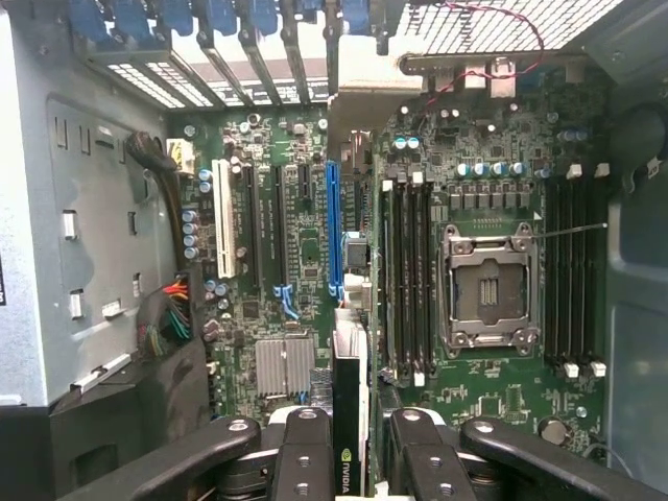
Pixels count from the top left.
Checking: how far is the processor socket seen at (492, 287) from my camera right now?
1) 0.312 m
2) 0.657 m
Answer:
1)
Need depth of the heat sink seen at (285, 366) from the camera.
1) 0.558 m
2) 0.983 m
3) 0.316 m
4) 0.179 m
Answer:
3)
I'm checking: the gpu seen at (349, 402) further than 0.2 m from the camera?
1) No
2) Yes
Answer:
1)
